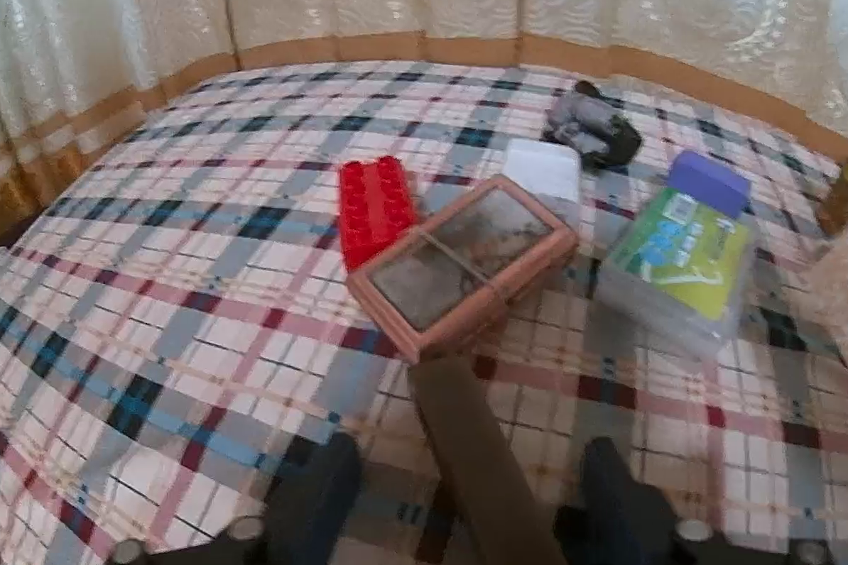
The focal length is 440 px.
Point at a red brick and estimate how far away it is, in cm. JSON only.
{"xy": [375, 209], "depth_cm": 16.8}
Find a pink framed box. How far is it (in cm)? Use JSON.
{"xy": [465, 262], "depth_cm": 14.1}
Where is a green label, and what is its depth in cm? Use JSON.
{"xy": [678, 268], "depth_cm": 14.1}
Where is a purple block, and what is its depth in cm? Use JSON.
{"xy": [707, 189], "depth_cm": 16.8}
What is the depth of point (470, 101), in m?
0.28
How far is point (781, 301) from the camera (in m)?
0.17
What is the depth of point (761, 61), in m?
0.26
